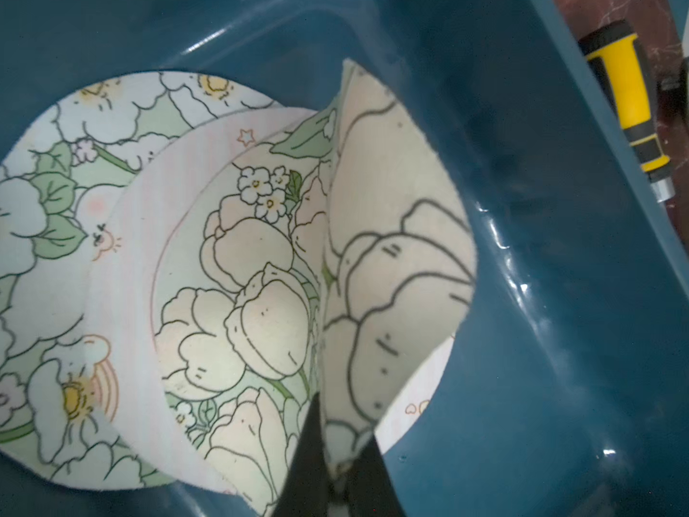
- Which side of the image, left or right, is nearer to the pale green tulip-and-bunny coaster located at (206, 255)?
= left
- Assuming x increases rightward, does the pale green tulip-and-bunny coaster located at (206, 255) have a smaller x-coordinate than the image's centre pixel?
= yes
